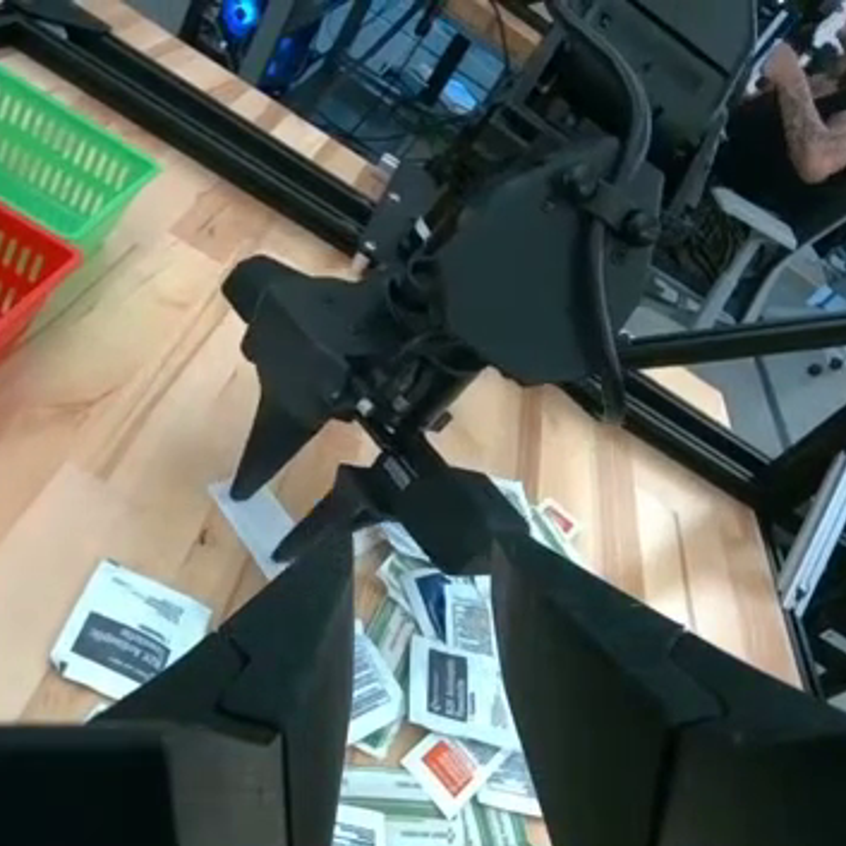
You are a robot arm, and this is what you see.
### Left or right: which direction should I push the white packet at pixel (137,624) to close its gap with the photo's centre line?
right

### Would nudging the camera rightward bring the white packet at pixel (137,624) closer to the middle of the view?
no

